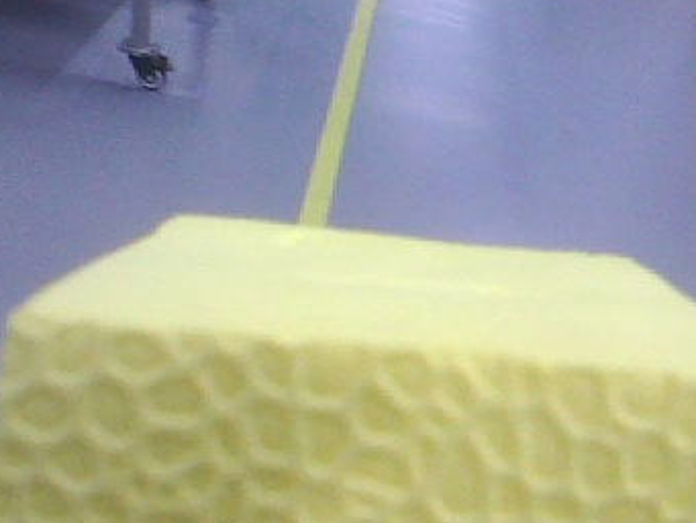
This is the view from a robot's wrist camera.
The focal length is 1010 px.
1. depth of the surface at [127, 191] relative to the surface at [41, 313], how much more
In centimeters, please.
196 centimetres
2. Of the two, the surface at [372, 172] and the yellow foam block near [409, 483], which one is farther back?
the surface at [372, 172]
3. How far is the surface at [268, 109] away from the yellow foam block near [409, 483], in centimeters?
235 centimetres
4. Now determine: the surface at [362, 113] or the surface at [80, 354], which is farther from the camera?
the surface at [362, 113]
